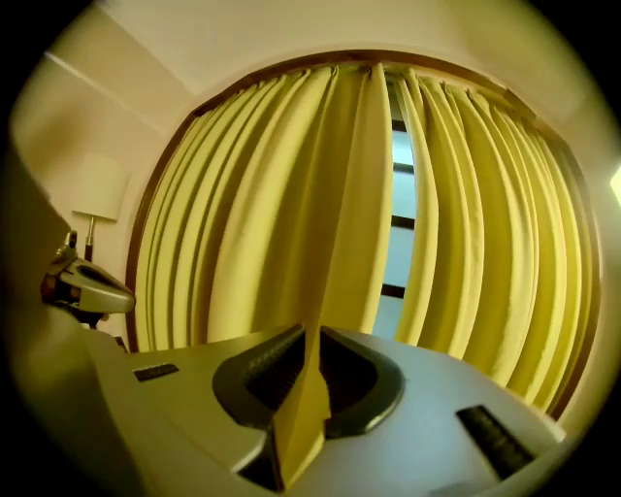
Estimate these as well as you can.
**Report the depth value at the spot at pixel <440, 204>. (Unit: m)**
0.319 m.

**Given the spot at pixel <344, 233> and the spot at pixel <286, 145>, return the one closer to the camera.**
The spot at pixel <344, 233>.

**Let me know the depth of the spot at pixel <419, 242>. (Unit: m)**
0.301 m.

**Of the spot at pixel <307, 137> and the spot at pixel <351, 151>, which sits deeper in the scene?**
The spot at pixel <307, 137>.

